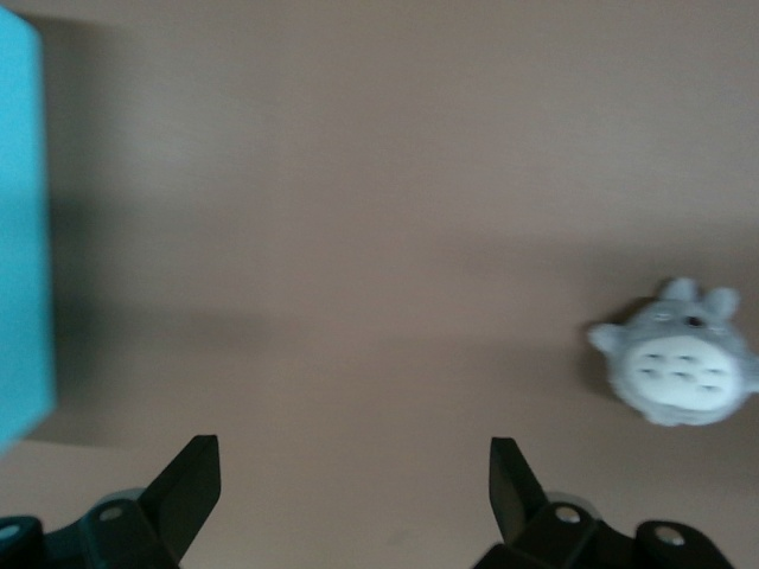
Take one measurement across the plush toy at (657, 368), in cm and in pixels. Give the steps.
Actual size ~ 9.8 cm
Opposite edges: (614, 390), (736, 329)
Apparent size = sqrt((736 - 614)**2 + (390 - 329)**2) = 136 px
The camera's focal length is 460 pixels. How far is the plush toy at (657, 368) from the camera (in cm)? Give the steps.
Depth = focal length * actual size / apparent size = 460 * 9.8 / 136 = 33.1 cm
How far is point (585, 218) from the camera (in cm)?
36.0
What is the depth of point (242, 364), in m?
0.38
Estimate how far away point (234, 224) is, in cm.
35.4
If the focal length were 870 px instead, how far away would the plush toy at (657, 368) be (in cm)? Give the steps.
Depth = focal length * actual size / apparent size = 870 * 9.8 / 136 = 62.7 cm
